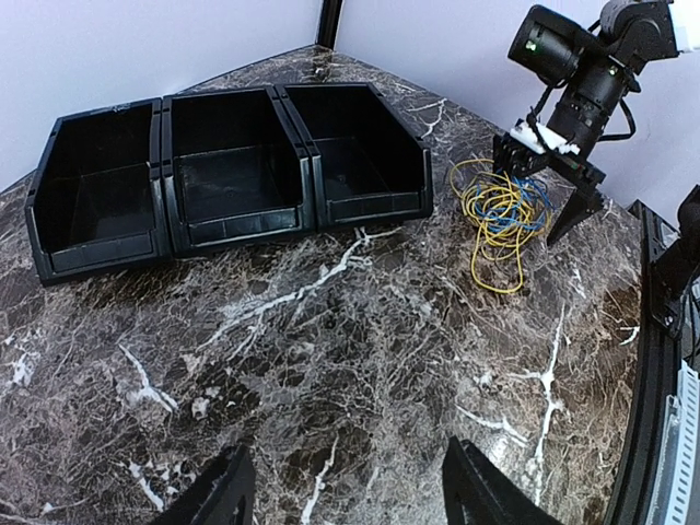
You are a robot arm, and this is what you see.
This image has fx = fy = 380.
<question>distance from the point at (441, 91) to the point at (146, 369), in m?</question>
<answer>0.693 m</answer>
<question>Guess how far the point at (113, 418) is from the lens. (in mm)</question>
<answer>218 mm</answer>
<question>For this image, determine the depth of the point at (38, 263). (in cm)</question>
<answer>23.1 cm</answer>
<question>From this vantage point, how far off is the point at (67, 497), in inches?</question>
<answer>6.8 in</answer>
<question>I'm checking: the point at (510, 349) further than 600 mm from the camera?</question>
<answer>no</answer>
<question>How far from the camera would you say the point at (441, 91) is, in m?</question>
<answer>0.675 m</answer>
